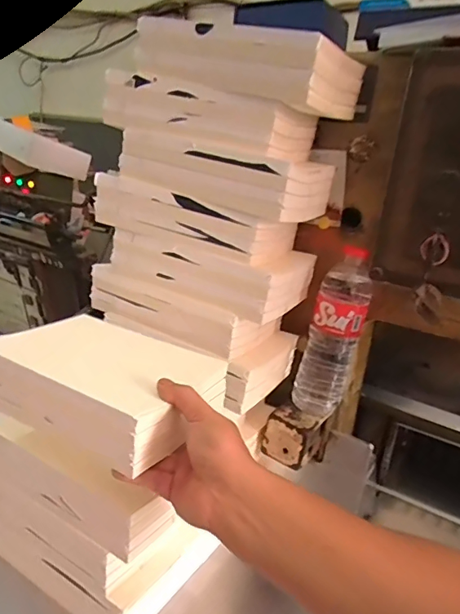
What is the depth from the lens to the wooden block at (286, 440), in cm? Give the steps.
Edges: (297, 408), (271, 459)
True span across the line of sight ≈ 7.6 cm
Span in the image = sqrt((297 - 271)^2 + (459 - 408)^2) = 57 px
Focal length ≈ 470 px
Depth = focal length * true span / span in the image = 470 * 7.6 / 57 = 62.7 cm
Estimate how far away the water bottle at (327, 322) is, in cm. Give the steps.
Edges: (359, 247), (312, 417)
True span across the line of sight ≈ 23.6 cm
Span in the image = sqrt((359 - 312)^2 + (417 - 247)^2) = 176 px
Depth = focal length * true span / span in the image = 470 * 23.6 / 176 = 63.0 cm
